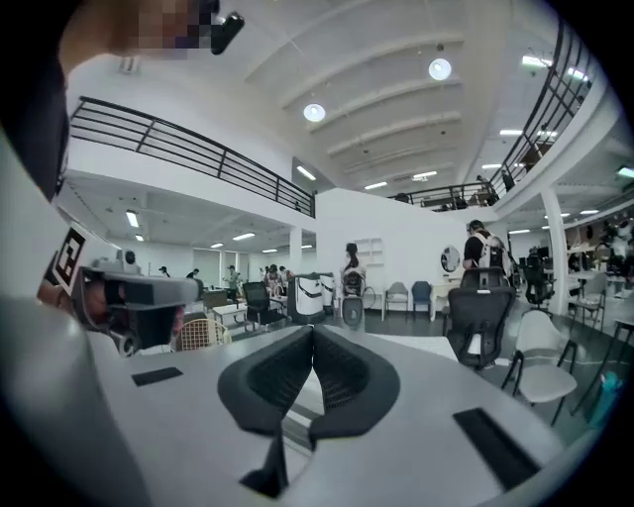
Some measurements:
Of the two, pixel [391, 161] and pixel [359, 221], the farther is pixel [391, 161].
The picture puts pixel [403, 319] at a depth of 2.64 m.
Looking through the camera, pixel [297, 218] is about 3.83 m away.
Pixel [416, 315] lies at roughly 2.73 m from the camera.
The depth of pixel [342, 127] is 4.03 m.
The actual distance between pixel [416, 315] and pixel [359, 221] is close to 2.62 m.
